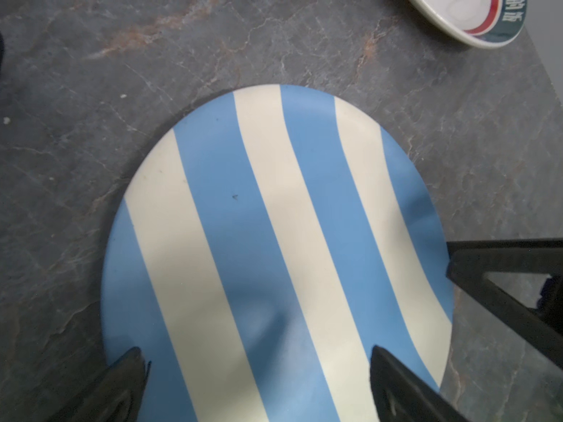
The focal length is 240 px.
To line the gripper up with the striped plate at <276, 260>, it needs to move 0.011 m right.
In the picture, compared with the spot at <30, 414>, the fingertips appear higher.
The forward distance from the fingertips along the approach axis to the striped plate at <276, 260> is 0.045 m.
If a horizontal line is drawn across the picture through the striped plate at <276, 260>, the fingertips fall below it.
